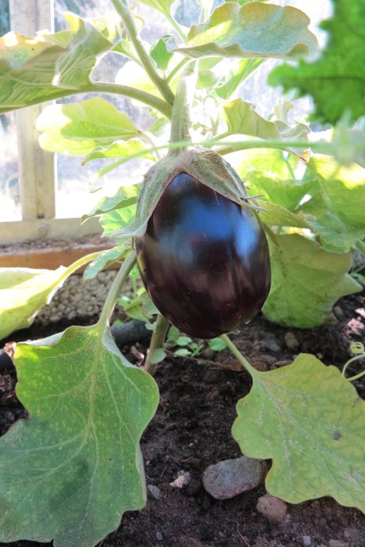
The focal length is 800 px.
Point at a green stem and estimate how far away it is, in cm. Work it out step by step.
Pixel: (183, 105)
Endpoints: (179, 147), (191, 62)
Size in the image = √((191 − 179)² + (147 − 62)²) = 86 px
Real size ≈ 6.9 cm
Distance = focal length × real size / size in the image = 800 × 6.9 / 86 = 64.2 cm
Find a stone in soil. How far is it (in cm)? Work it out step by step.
Pixel: (233, 477)
Endpoints: (204, 485), (266, 467)
Size in the image = √((266 − 204)² + (485 − 467)²) = 65 px
Real size ≈ 5.7 cm
Distance = focal length × real size / size in the image = 800 × 5.7 / 65 = 70.2 cm
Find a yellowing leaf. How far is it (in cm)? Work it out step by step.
Pixel: (305, 281)
Endpoints: (302, 327), (308, 239)
Size in the image = √((308 − 302)² + (327 − 239)²) = 88 px
Real size ≈ 9.6 cm
Distance = focal length × real size / size in the image = 800 × 9.6 / 88 = 87.3 cm
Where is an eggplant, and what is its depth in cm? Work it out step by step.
Pixel: (204, 259)
Endpoints: (177, 176), (226, 330)
Size in the image = √((226 − 177)² + (330 − 176)²) = 162 px
Real size ≈ 12.5 cm
Distance = focal length × real size / size in the image = 800 × 12.5 / 162 = 61.7 cm
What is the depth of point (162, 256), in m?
0.617
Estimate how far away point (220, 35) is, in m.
0.622
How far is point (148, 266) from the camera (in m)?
0.629
